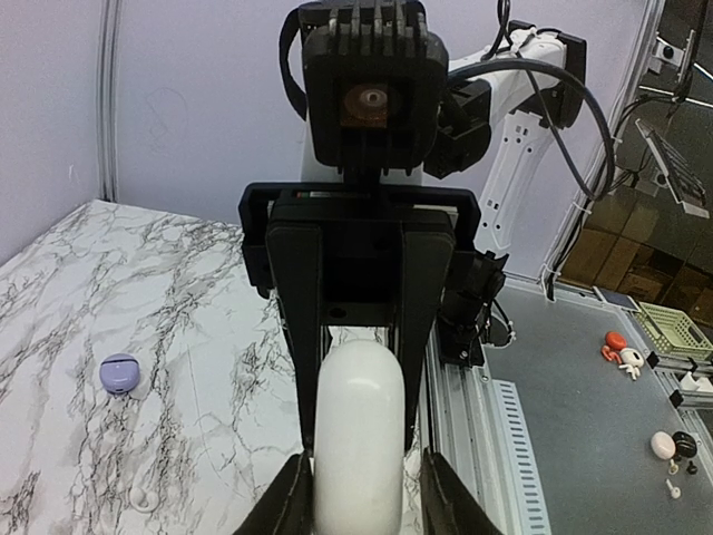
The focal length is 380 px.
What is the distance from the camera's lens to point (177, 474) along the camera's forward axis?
294 mm

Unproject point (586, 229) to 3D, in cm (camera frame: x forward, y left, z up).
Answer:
(240.7, -162.9, 33.8)

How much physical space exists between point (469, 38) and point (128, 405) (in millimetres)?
738

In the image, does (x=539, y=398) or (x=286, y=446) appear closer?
(x=286, y=446)

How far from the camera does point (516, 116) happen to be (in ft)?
1.358

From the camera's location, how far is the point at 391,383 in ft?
0.326

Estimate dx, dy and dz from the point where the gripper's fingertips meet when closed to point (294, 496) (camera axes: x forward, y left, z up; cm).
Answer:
(-2.1, 1.6, 0.5)

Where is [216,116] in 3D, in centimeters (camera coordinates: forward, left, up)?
(65.0, 28.5, 30.8)

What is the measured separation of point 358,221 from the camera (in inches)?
5.41

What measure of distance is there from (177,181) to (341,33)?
30.45 inches

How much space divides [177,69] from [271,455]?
2.271 ft

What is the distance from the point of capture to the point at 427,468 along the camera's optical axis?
84 millimetres

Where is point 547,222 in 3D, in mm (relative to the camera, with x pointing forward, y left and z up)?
(715, -383, 110)

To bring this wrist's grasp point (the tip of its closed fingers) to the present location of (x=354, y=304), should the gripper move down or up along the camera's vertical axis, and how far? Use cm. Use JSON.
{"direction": "up", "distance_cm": 4.0}

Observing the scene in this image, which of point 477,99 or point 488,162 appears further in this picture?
point 488,162

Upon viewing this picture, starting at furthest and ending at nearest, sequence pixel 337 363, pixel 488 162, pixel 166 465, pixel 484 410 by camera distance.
pixel 488 162, pixel 484 410, pixel 166 465, pixel 337 363

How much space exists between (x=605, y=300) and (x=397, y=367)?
2.959ft

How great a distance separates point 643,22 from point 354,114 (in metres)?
0.772

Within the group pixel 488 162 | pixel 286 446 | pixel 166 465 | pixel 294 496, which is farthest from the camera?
pixel 488 162

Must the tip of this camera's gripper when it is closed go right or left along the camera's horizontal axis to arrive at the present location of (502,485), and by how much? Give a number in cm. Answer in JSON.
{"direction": "right", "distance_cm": 15.5}

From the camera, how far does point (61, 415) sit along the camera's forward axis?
29.6 centimetres

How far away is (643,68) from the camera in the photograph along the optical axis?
0.503 m

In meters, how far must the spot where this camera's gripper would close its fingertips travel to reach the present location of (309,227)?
0.083

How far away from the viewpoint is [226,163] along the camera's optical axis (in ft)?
2.296

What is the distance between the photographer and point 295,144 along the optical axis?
2.216 ft

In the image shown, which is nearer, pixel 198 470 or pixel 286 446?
pixel 198 470

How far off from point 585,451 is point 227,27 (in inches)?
35.34
